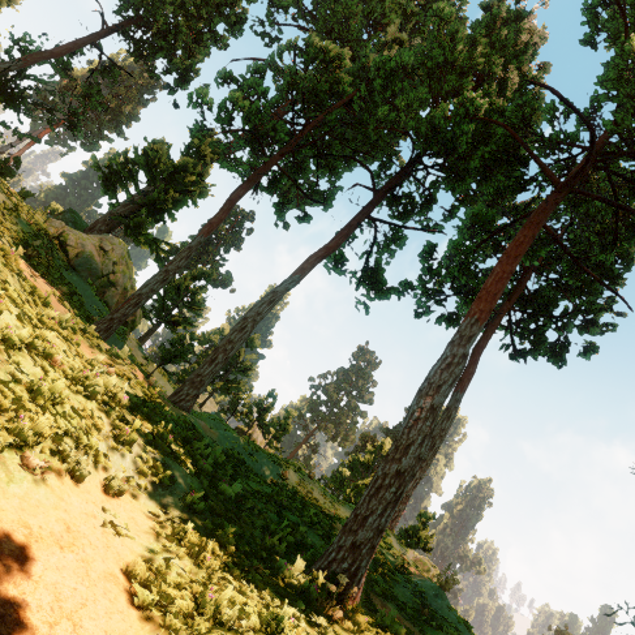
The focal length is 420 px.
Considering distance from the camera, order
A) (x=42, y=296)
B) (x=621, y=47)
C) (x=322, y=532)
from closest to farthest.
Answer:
1. (x=42, y=296)
2. (x=322, y=532)
3. (x=621, y=47)

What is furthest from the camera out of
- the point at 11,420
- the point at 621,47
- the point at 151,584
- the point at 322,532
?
the point at 621,47

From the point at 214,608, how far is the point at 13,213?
1862 centimetres

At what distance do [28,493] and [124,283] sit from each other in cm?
2096

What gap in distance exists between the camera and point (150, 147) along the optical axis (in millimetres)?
27185

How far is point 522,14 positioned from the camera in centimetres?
2392

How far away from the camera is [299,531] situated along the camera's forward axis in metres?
11.1

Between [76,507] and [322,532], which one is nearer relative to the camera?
[76,507]

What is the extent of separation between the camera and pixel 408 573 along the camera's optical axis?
1478 centimetres

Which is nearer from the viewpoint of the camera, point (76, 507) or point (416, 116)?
point (76, 507)

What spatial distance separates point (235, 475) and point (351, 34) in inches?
1527

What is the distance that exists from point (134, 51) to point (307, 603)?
134 feet

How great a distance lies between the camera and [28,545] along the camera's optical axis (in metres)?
4.44

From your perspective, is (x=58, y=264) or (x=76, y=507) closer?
(x=76, y=507)

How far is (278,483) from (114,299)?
14797mm

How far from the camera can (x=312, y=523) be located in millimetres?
12503

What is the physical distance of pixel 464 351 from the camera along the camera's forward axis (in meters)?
11.1

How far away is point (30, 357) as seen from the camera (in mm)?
7517

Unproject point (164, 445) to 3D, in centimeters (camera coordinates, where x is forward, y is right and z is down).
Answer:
(945, -349, 290)

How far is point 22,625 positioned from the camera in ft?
11.6

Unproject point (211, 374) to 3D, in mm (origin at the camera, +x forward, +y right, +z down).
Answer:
(16345, -4182, 2239)

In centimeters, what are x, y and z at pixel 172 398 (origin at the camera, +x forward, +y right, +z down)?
(1556, -546, 302)

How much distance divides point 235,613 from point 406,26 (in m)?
47.9
